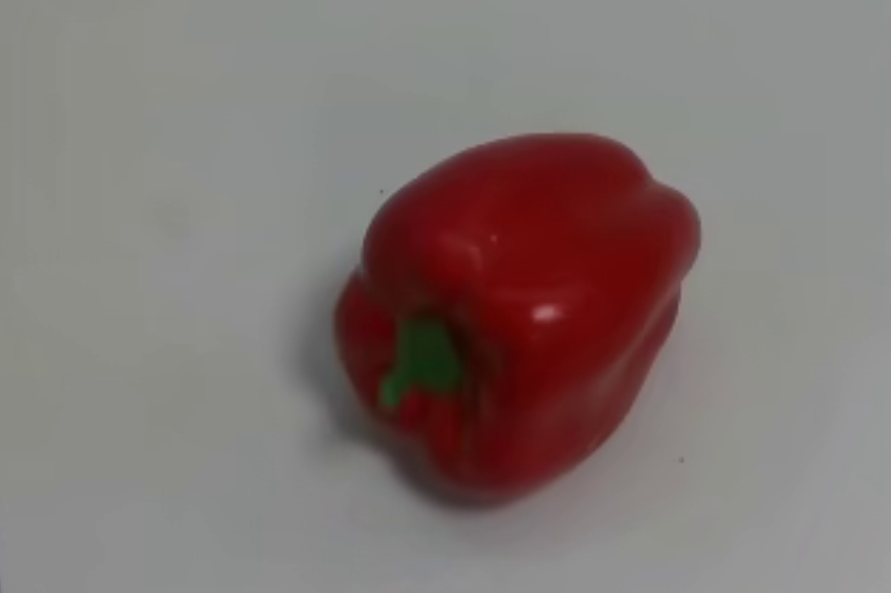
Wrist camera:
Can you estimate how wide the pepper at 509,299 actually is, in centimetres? 8.9
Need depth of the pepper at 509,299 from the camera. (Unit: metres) 0.373
